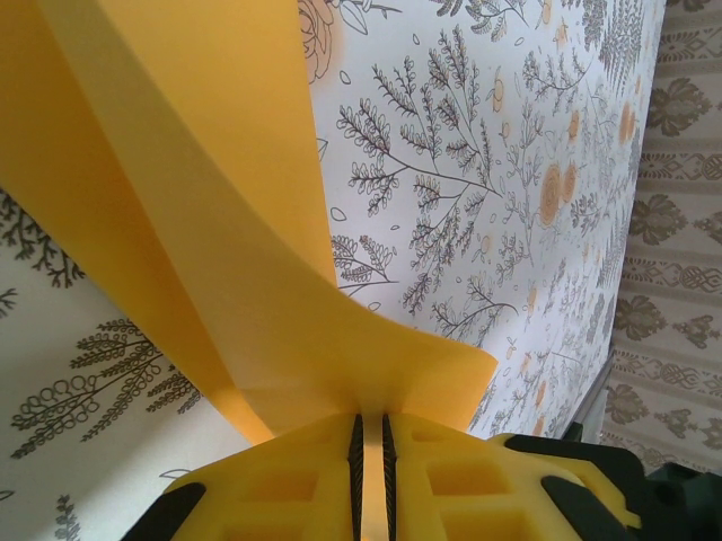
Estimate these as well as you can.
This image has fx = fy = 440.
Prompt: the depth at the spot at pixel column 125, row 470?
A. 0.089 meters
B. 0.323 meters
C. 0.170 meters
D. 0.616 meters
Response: A

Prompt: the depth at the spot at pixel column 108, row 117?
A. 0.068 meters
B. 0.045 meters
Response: A

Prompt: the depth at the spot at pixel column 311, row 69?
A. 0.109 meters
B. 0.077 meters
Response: A

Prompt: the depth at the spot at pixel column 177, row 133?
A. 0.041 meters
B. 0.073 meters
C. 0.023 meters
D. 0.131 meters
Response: B

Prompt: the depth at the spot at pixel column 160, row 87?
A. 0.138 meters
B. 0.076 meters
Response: B

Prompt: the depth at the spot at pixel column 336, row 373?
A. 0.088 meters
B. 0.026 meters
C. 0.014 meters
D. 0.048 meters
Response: A

